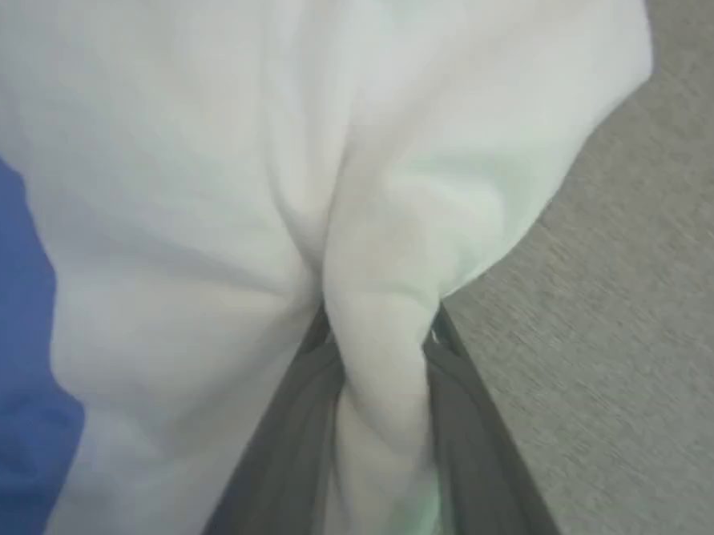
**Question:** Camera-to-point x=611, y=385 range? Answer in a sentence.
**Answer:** In this image, the depth of point x=611, y=385 is roughly 125mm.

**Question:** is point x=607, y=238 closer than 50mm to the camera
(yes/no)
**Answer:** no

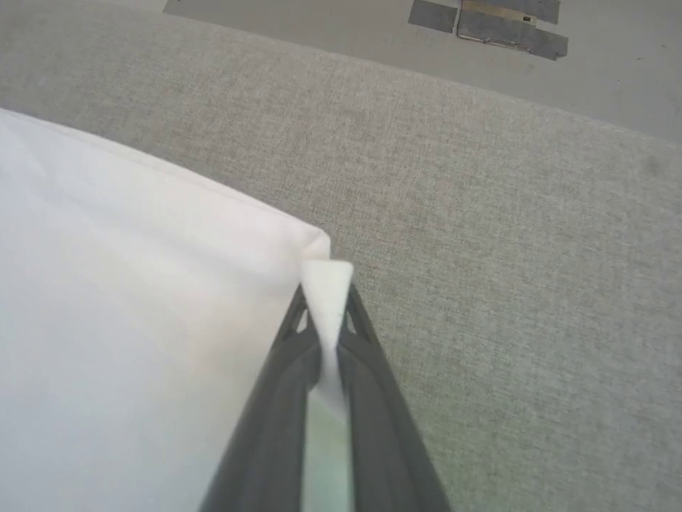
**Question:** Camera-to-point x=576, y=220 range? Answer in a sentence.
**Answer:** In this image, the depth of point x=576, y=220 is roughly 131mm.

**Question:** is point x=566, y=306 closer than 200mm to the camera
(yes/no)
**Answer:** yes

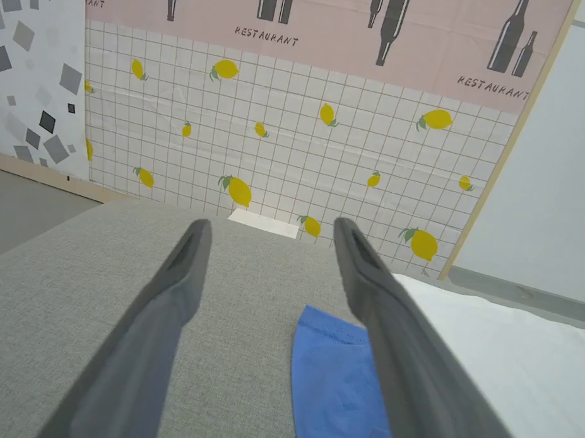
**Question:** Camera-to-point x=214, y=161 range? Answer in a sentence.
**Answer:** In this image, the depth of point x=214, y=161 is roughly 994mm.

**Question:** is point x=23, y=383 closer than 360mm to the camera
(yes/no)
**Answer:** yes

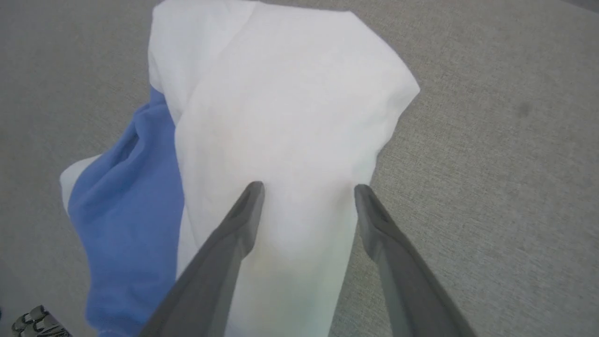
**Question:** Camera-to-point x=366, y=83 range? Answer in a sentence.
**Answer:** In this image, the depth of point x=366, y=83 is roughly 136mm.

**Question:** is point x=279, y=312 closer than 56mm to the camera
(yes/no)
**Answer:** no

